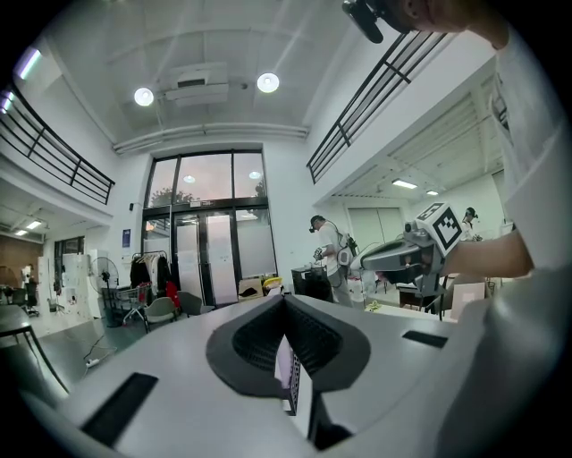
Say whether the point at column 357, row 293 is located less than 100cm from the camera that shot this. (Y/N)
N
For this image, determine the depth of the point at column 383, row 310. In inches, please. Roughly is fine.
24in
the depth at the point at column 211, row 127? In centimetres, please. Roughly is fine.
300cm
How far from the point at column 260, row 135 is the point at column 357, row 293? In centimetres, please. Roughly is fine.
503cm
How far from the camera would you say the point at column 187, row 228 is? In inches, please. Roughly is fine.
119in
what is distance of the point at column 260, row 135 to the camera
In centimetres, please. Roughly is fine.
371cm
